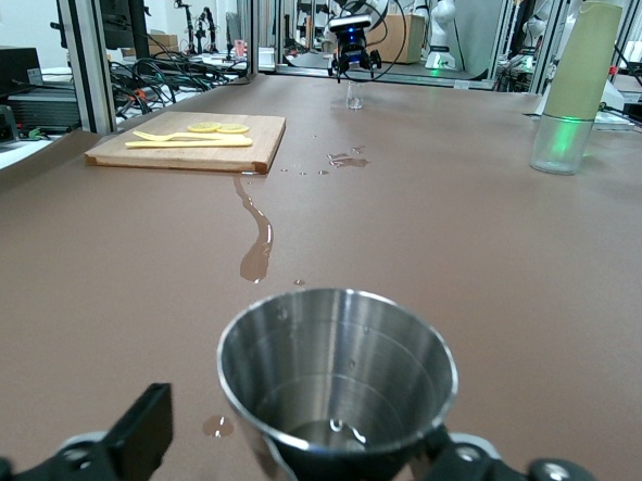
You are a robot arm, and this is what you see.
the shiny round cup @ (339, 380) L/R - right
